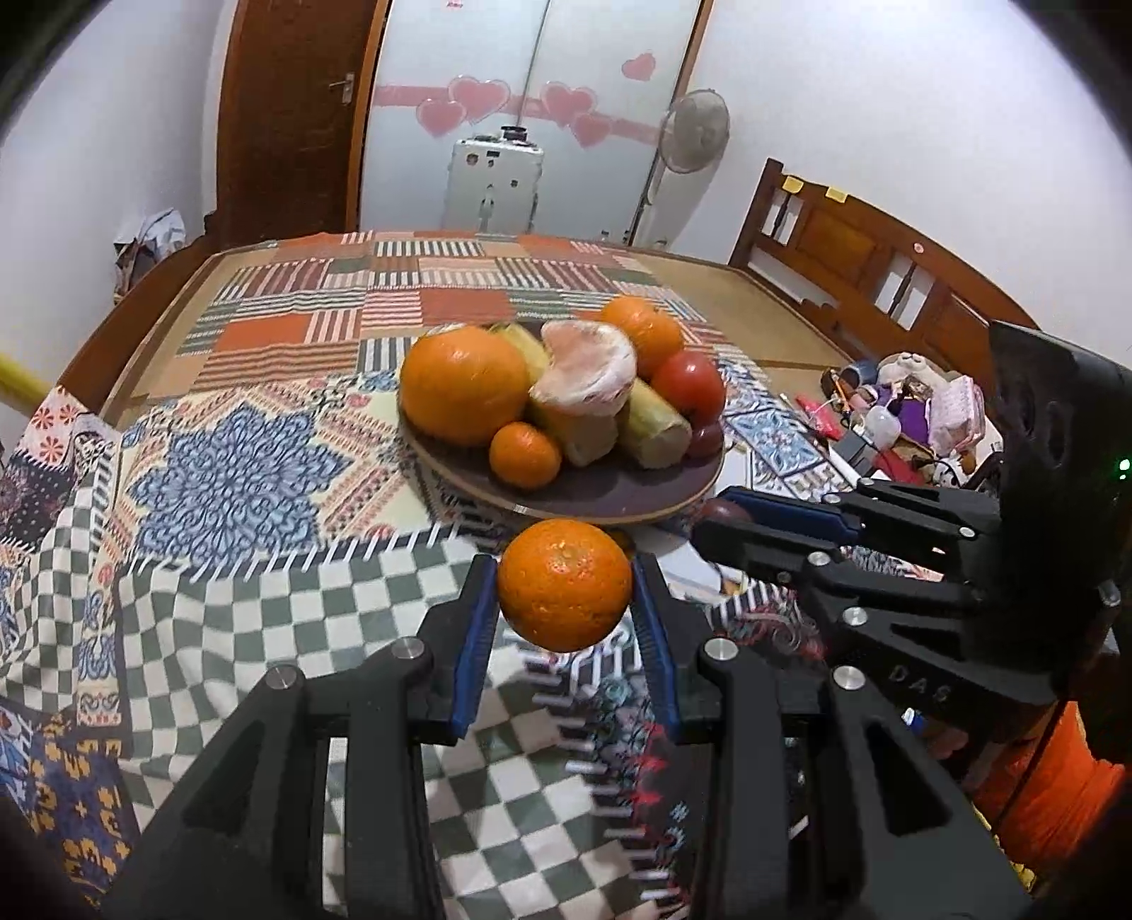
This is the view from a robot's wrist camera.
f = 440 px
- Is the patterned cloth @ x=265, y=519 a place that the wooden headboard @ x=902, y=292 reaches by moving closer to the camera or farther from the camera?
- Closer.
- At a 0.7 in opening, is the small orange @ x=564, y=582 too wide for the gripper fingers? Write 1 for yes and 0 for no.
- 1
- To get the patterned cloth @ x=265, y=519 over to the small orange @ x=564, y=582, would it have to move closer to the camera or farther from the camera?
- Closer.
